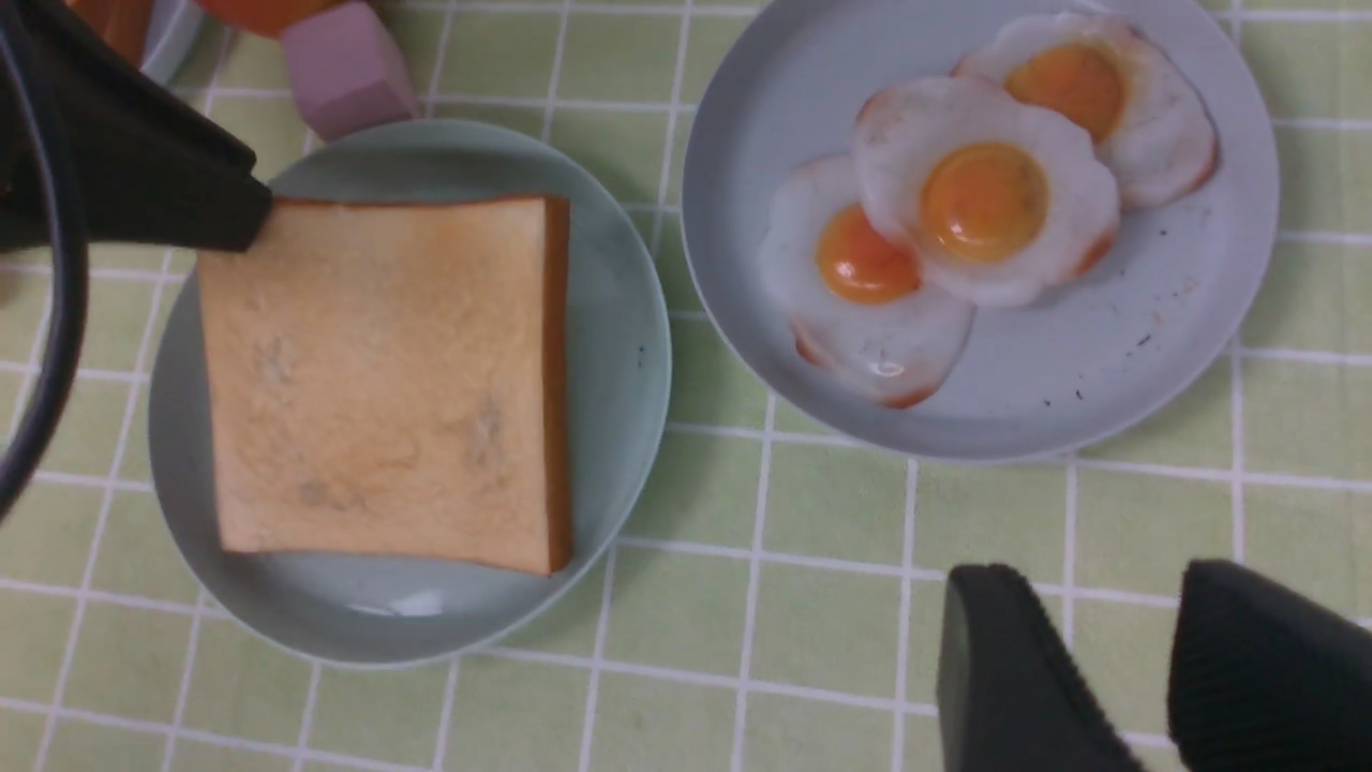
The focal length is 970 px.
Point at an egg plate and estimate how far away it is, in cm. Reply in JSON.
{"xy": [1078, 360], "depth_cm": 31.1}
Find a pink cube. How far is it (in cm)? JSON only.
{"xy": [345, 62], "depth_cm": 34.5}
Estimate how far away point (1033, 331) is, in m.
0.32
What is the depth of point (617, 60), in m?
0.37
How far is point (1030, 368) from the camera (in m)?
0.31
